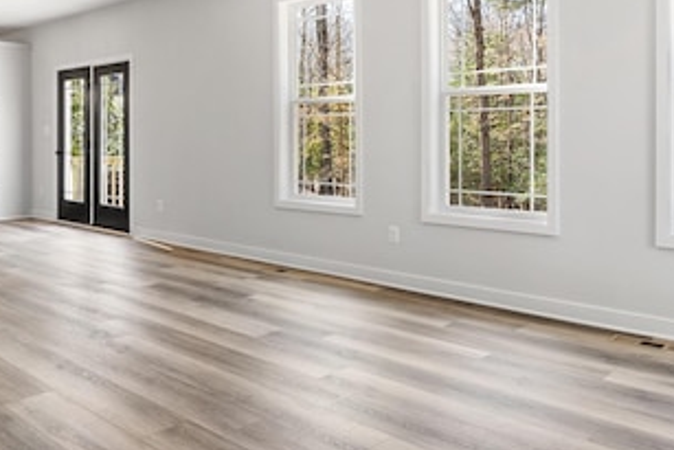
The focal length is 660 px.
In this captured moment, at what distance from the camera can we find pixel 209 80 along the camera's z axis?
6.37 m

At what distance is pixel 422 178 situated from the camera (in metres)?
4.82

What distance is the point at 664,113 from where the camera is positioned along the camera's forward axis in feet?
12.4

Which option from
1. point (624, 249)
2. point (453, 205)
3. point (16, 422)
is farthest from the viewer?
point (453, 205)

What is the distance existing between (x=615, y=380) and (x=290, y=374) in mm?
1498

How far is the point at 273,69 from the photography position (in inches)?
228

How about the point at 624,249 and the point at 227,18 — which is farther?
the point at 227,18

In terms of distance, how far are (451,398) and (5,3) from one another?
22.6ft

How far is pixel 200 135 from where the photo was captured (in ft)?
21.5

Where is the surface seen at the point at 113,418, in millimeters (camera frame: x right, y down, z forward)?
(-885, 745, 2661)

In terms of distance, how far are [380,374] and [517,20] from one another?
8.44 ft

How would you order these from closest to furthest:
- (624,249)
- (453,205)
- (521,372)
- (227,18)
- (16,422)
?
(16,422)
(521,372)
(624,249)
(453,205)
(227,18)

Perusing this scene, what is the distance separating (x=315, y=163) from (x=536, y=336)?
2.55 meters

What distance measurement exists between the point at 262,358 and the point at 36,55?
735 centimetres

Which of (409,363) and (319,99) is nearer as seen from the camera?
(409,363)

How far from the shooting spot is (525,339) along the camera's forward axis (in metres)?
3.85

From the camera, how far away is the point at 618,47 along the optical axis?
3.86 m

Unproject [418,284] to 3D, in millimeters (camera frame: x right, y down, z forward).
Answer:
(581, 407, 4939)

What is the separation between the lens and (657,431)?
2.71 m

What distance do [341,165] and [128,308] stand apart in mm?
2135

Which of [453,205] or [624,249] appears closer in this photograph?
[624,249]

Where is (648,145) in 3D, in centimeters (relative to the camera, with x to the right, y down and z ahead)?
(177, -47, 384)

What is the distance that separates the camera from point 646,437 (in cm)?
265
